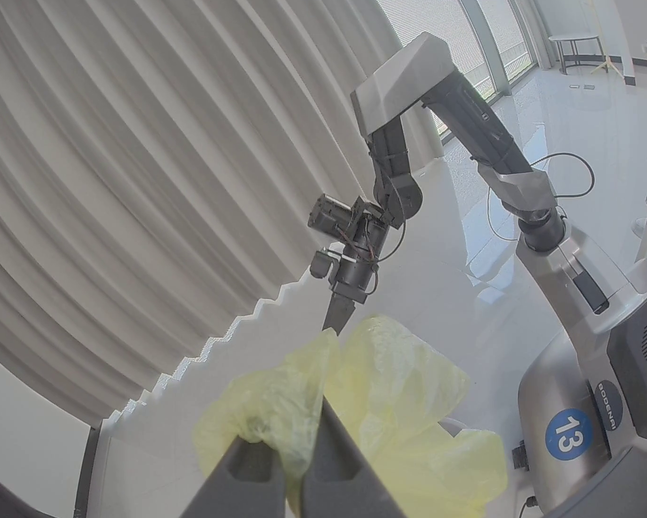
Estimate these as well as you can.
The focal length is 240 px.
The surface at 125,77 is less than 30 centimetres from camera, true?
Nope.
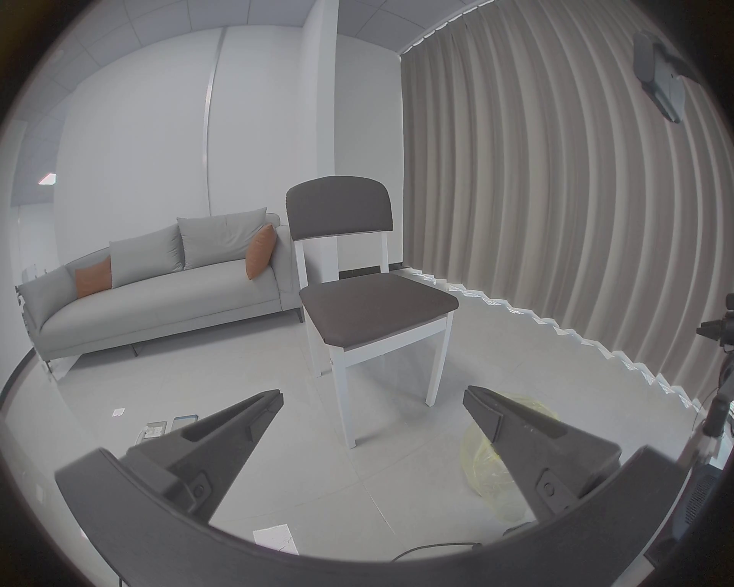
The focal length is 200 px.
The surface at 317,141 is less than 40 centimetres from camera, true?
Nope.
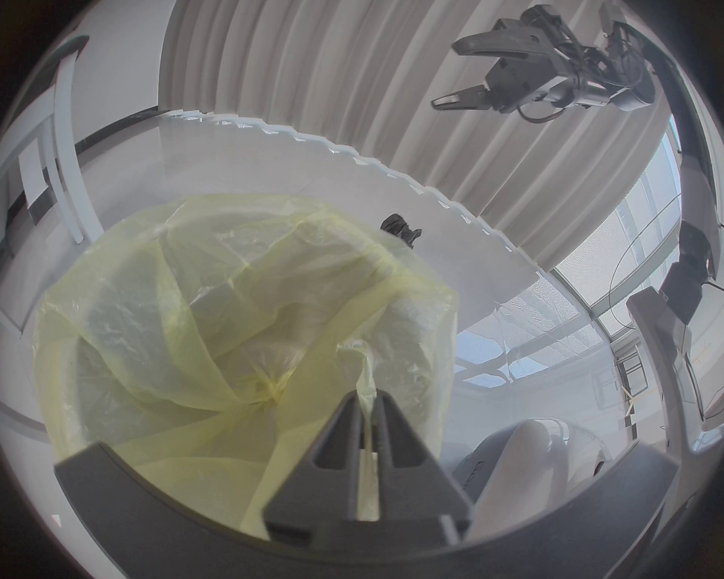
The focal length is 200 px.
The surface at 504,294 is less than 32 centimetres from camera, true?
Nope.
